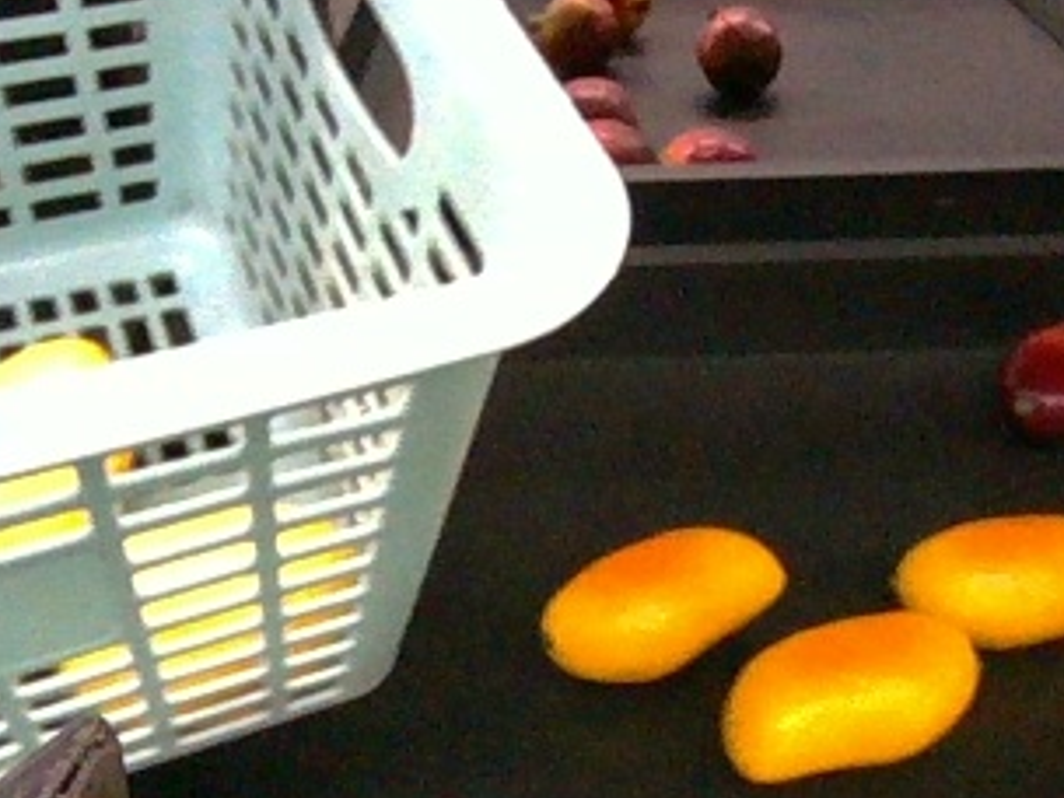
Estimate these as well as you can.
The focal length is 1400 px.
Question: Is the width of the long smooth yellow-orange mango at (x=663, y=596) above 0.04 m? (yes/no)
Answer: yes

